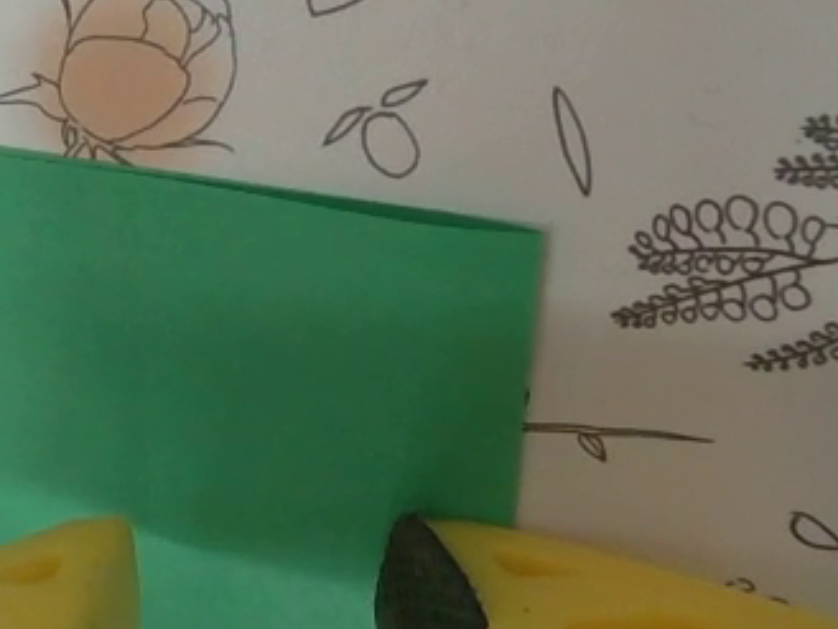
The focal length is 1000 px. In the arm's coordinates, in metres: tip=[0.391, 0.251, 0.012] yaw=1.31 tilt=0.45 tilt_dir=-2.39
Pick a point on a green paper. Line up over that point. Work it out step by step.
Green paper: pixel (87, 332)
Spot straight below the gripper: (289, 550)
Error right in the image ≈ -0.021 m
Error up in the image ≈ 0.019 m
Image right, in the arm's axes = (cos(yaw), sin(yaw)) = (cos(1.31), sin(1.31)) = (0.258, 0.966)
Image up, in the arm's axes = (-sin(yaw), cos(yaw)) = (-0.966, 0.258)
Move = error right * image right + error up * image up = -0.021 * (0.258, 0.966) + 0.019 * (-0.966, 0.258) = (-0.024, -0.015) m
Goal = tip + move = (0.391, 0.251) + (-0.024, -0.015) = (0.367, 0.236) m
Length of the move = sqrt((-0.024)^2 + (-0.015)^2) = 0.028 m
Lined up before the move (within 0.02 m)? 0.028 >= 0.02, so no
